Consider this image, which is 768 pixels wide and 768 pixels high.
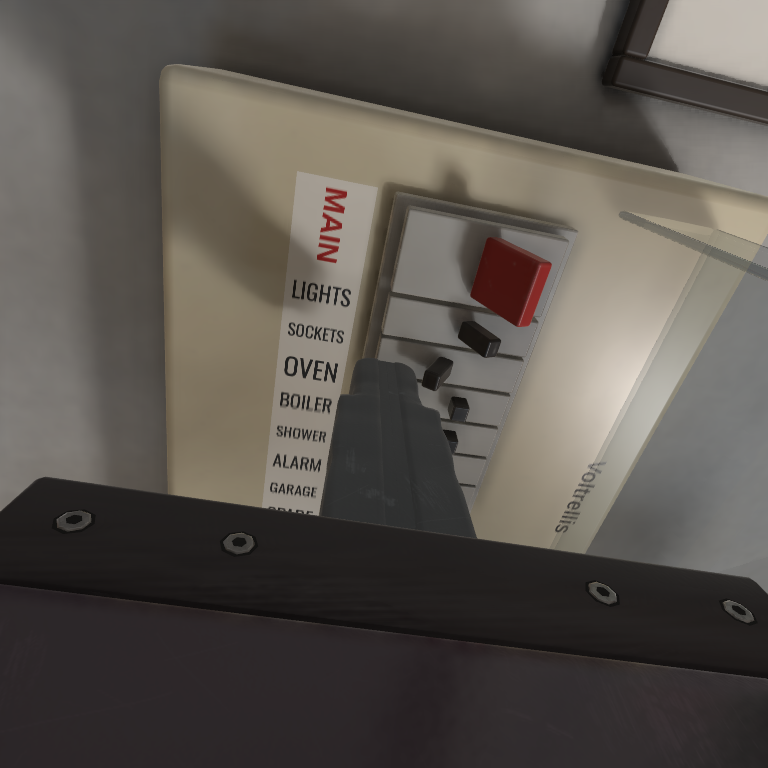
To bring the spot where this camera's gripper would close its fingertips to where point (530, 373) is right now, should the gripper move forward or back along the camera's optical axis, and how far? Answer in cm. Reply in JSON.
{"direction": "forward", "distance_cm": 4.6}

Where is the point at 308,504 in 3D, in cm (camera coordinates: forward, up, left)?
(26.6, -6.4, 4.0)

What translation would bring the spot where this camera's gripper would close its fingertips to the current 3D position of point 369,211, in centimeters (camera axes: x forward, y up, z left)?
(0.6, 6.8, 0.4)

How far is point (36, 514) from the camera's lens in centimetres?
6.4

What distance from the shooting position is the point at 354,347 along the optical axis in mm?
221

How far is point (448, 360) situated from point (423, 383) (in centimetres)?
1.7

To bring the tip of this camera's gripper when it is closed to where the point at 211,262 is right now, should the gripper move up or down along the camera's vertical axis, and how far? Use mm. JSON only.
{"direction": "up", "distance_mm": 51}

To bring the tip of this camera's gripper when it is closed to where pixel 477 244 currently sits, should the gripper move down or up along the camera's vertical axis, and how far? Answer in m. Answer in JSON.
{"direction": "up", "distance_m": 0.055}

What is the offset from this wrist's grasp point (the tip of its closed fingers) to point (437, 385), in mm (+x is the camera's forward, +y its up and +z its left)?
(14, 2, -23)

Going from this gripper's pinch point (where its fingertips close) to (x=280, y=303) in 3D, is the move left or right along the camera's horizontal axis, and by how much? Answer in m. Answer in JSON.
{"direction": "left", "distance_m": 0.041}

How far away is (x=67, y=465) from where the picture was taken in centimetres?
34.0

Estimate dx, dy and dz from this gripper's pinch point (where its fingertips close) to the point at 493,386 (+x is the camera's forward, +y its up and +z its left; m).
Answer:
(0.034, 0.001, -0.049)

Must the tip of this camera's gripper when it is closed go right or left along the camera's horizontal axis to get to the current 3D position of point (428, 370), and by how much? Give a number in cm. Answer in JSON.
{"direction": "right", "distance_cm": 1.9}

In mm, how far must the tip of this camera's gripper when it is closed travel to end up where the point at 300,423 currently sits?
68

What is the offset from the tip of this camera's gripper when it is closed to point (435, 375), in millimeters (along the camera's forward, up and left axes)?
(12, 6, -22)

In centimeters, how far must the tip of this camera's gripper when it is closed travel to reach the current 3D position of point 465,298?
5.1

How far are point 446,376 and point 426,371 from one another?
0.50 inches

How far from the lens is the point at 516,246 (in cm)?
18.0

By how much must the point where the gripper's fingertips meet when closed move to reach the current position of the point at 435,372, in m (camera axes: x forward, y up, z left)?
(0.013, 0.007, -0.022)
